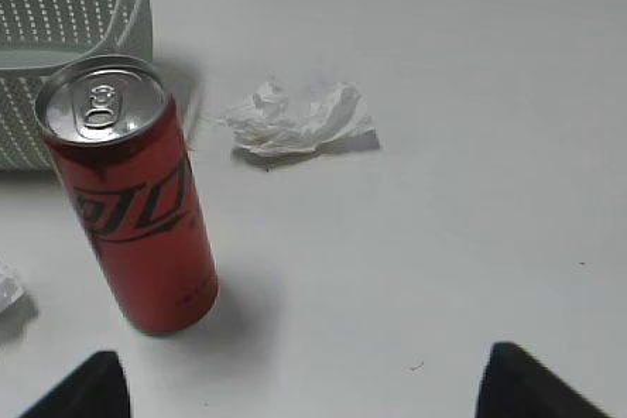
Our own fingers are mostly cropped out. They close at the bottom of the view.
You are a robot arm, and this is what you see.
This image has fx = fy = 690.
**Question:** To aim at the can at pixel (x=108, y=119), where should the TCP go, across and up or down?
**Answer:** Before approaching the can, the arm must first move 77 mm left and 9 mm up.

**Question:** How far forward until the jaws are level with the can?
**Answer:** The approach depth from the fingertips to the can is about 181 mm.

